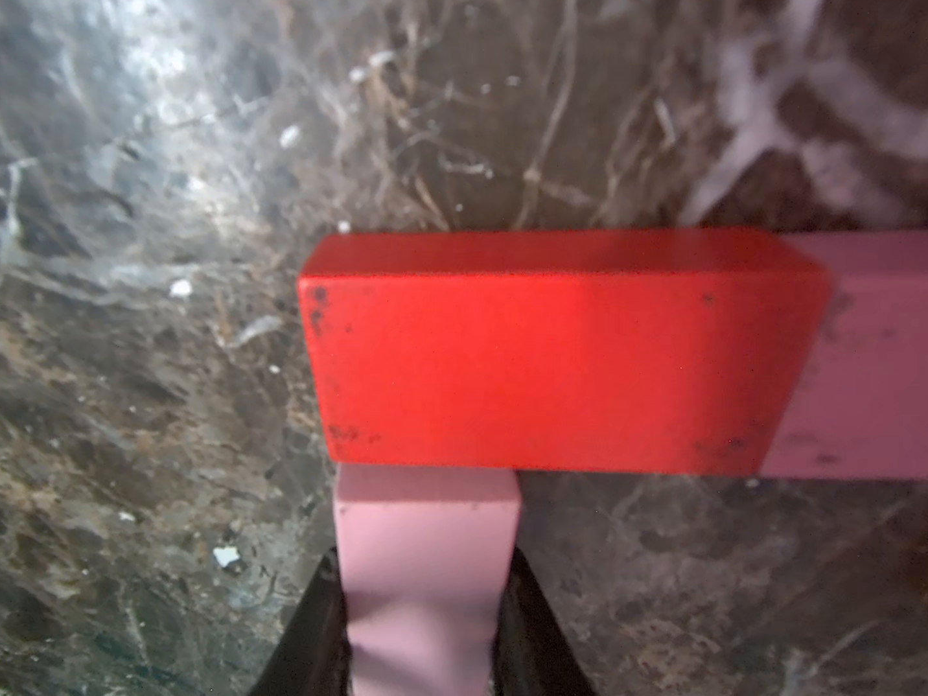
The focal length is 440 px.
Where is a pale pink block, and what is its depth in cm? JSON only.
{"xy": [424, 522], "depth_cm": 6.9}
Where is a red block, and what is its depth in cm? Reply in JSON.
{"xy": [605, 351], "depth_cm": 5.4}
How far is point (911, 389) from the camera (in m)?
0.053
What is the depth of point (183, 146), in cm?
6.1
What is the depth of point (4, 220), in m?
0.069
